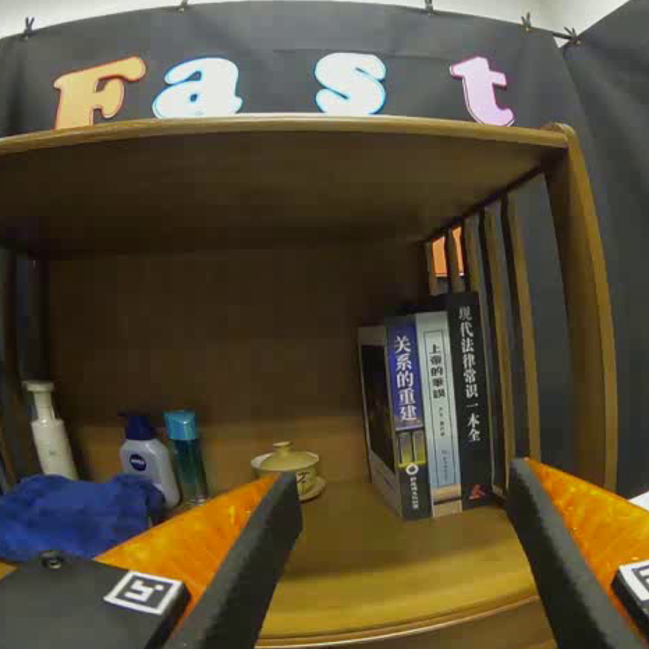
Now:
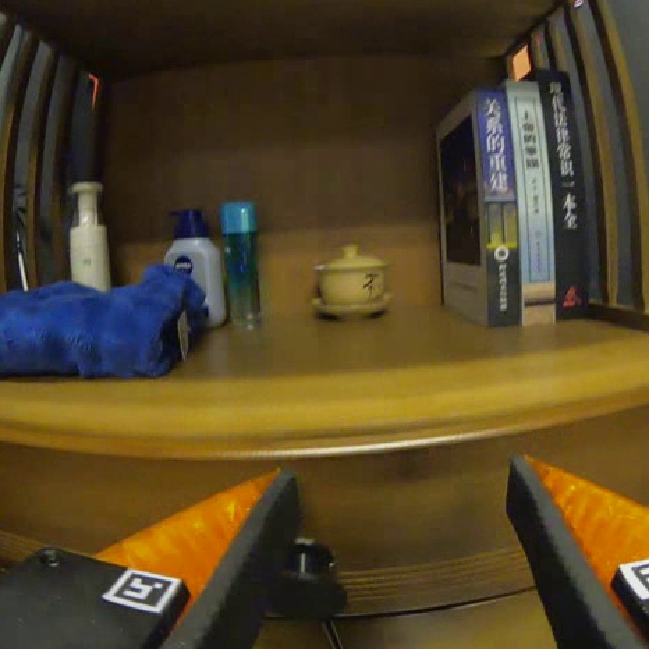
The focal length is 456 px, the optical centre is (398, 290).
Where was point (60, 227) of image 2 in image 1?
[22, 421]
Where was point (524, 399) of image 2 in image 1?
[418, 624]
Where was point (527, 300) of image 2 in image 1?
[436, 500]
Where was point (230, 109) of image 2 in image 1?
[164, 300]
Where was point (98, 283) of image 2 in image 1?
[66, 473]
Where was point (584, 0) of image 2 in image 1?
[497, 210]
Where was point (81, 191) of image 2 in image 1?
[36, 391]
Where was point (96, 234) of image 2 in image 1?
[56, 429]
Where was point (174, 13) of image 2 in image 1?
[102, 223]
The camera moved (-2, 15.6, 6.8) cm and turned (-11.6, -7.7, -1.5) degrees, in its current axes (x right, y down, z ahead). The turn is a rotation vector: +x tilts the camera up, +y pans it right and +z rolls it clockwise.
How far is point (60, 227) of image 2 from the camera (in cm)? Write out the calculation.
Same point in image 1: (22, 421)
Lens distortion: too large to triangulate
Depth by eye ≈ 39.0 cm
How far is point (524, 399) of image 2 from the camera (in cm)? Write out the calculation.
Same point in image 1: (418, 624)
Lens distortion: too large to triangulate
Depth by eye ≈ 21.4 cm
